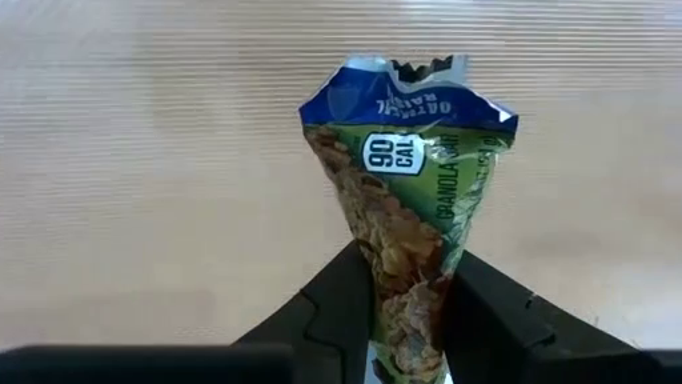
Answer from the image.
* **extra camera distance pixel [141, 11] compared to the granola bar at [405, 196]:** 6 centimeters
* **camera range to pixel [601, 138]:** 17 centimeters
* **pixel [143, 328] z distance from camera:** 19 centimeters
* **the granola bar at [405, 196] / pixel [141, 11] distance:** 11 centimeters
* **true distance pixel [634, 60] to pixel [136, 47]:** 18 centimeters
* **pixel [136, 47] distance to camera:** 14 centimeters
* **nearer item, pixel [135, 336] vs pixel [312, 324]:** pixel [312, 324]
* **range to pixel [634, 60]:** 16 centimeters
